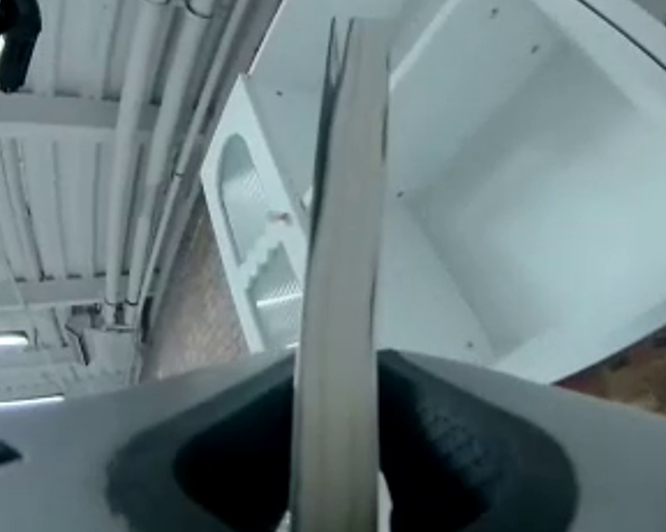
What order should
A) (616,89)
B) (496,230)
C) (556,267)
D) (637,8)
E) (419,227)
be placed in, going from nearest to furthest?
1. (637,8)
2. (616,89)
3. (556,267)
4. (496,230)
5. (419,227)

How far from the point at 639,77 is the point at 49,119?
1951mm

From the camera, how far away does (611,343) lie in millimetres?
221

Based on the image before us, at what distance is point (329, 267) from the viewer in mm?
99

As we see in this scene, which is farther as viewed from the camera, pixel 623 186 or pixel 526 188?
pixel 526 188

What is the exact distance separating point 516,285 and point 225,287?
1341 millimetres

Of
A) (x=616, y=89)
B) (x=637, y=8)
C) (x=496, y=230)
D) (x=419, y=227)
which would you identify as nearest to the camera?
(x=637, y=8)

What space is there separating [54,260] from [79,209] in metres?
0.716

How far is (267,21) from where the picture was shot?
3.586ft

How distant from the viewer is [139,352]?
3.693 metres

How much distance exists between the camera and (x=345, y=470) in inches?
3.56

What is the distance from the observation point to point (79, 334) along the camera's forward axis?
10.025ft

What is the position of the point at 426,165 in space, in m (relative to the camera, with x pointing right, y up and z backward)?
(0.151, 0.157, -0.529)

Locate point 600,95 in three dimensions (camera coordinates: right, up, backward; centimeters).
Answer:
(35.8, 20.6, -35.4)

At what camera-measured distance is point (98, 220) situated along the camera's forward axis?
86.94 inches

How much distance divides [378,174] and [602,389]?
23.76 inches

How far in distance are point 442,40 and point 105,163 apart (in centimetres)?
211.2

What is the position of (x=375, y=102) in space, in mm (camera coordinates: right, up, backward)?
(14, 51, -102)

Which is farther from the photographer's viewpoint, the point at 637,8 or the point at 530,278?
the point at 530,278

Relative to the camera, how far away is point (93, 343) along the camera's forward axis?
3318 millimetres

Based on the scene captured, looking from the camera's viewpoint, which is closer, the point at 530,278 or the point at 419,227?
the point at 530,278

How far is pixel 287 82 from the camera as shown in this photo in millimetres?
635
